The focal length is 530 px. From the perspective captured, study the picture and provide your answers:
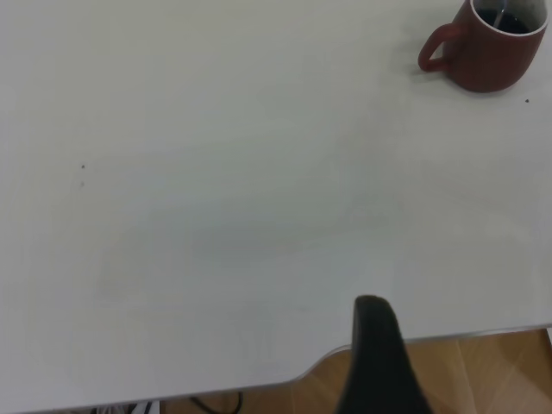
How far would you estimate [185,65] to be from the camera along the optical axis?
60.8 cm

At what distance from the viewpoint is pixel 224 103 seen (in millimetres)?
585

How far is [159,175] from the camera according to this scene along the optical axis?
0.545m

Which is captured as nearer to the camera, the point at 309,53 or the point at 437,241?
the point at 437,241

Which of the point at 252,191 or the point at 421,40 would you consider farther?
the point at 421,40

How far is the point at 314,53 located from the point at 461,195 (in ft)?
0.772

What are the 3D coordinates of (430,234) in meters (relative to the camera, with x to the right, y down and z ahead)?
(0.145, 0.020, 0.515)

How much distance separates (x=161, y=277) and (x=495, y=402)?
1.470 meters

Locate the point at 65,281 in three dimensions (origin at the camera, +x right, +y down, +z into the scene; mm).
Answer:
(-201, 64, 496)

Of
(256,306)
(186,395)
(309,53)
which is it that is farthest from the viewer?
(309,53)

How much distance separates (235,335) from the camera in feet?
1.555

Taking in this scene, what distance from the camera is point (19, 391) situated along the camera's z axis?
0.454 m

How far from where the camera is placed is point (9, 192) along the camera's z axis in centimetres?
53.7

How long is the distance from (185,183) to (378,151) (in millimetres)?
204

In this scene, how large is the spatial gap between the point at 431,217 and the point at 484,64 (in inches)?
6.66

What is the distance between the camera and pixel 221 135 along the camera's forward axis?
0.567 m

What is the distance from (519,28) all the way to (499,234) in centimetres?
22.1

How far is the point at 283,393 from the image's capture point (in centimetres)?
162.0

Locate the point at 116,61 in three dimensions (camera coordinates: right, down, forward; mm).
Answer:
(-189, -174, 610)

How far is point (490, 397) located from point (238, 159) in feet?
4.699

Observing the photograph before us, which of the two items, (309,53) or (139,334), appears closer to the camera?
(139,334)

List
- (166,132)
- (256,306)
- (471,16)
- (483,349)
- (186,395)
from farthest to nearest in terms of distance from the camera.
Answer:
1. (483,349)
2. (166,132)
3. (471,16)
4. (256,306)
5. (186,395)

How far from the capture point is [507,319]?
47.9 cm
